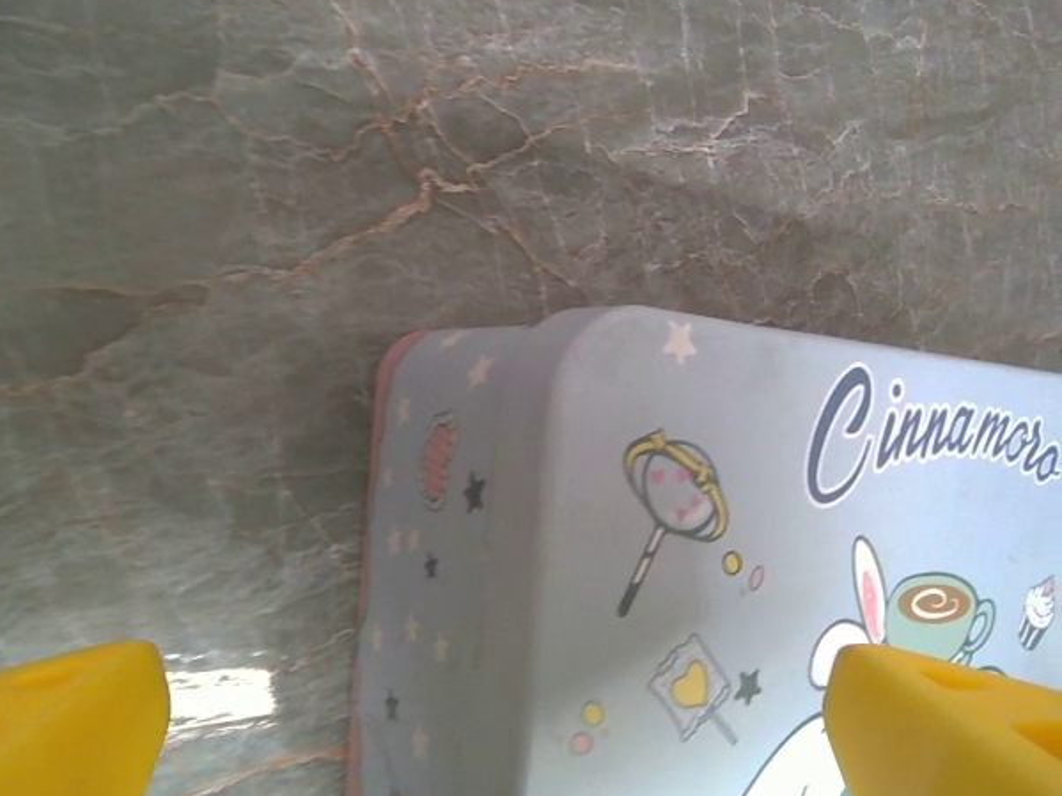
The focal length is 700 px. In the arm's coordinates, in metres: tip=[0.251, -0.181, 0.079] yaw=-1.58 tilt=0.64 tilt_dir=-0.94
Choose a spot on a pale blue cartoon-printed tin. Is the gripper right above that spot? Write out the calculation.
Pale blue cartoon-printed tin: pixel (642, 513)
Going straight down, the gripper lands at: (494, 676)
Error right in the picture ≈ 0.017 m
Error up in the picture ≈ 0.022 m
Picture right, in the arm's axes = (cos(yaw), sin(yaw)) = (cos(-1.58), sin(-1.58)) = (-0.009, -1.000)
Picture up, in the arm's axes = (-sin(yaw), cos(yaw)) = (1.000, -0.009)
Move = error right * picture right + error up * picture up = 0.017 * (-0.009, -1.000) + 0.022 * (1.000, -0.009) = (0.022, -0.017) m
New position = tip + move = (0.251, -0.181) + (0.022, -0.017) = (0.273, -0.198) m
Distance to move = sqrt(0.022^2 + (-0.017)^2) = 0.028 m
Lined up (within 0.02 m)? 0.028 >= 0.02, so no
